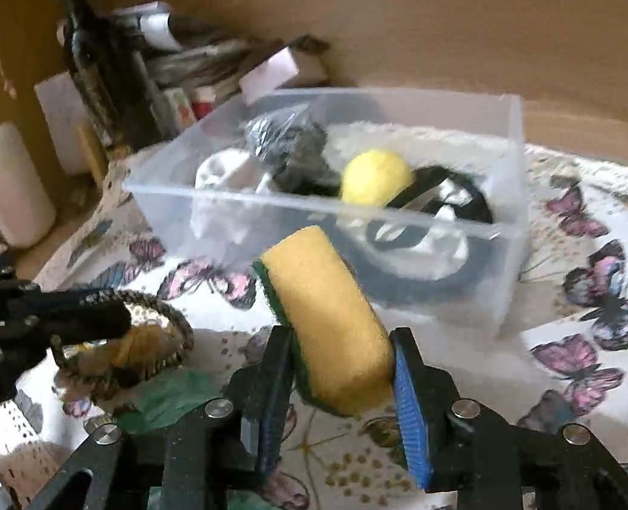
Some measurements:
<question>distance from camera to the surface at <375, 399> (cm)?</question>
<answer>It's about 11 cm away.</answer>
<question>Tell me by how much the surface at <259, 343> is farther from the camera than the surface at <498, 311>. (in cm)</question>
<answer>Roughly 4 cm.</answer>
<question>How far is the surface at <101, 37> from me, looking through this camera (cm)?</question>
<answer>30 cm or so.</answer>
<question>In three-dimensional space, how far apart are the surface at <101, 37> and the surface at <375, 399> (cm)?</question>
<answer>Approximately 41 cm.</answer>
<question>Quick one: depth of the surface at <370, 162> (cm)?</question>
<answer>23 cm or so.</answer>
